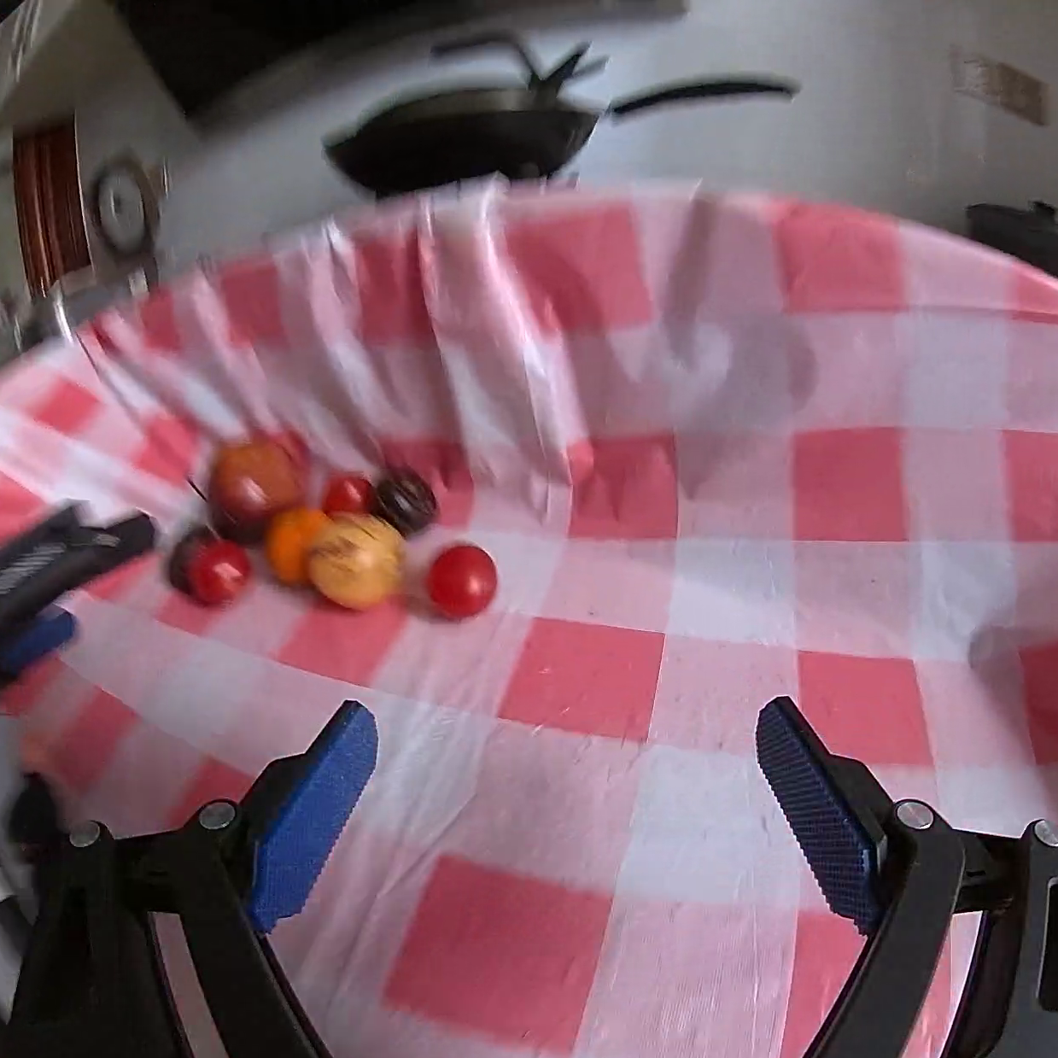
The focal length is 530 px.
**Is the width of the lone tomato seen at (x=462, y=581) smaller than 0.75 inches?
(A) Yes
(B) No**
B

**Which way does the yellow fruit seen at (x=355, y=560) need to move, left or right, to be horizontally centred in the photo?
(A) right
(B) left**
A

